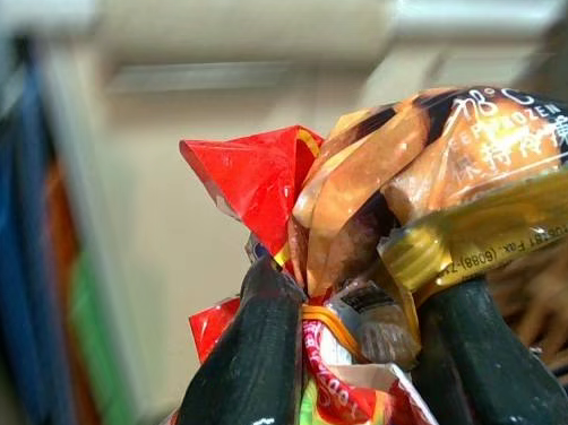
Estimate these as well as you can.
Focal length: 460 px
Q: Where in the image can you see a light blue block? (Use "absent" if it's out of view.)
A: absent
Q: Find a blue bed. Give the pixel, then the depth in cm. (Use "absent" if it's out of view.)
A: absent
Q: How far is it from the spot at [186, 83] over to the snack packet near [404, 211]? No need to be exact. (Use "absent" if it's out of view.)
A: 52 cm
